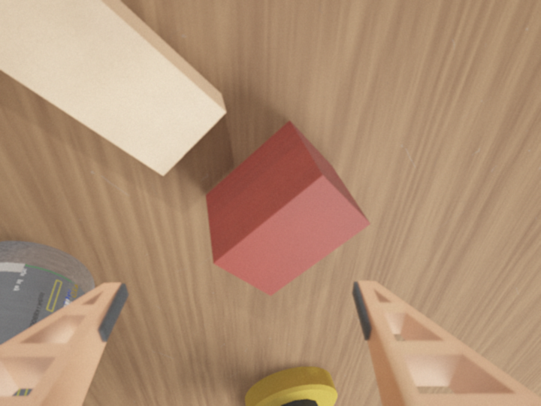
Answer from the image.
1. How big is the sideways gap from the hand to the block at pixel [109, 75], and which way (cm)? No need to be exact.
Left 5 cm
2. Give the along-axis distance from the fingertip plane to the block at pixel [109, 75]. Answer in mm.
50 mm
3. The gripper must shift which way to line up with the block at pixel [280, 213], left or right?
Right
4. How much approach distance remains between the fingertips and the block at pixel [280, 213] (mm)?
40 mm
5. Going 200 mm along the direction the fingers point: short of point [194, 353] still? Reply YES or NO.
NO
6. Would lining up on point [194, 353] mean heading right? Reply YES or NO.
NO
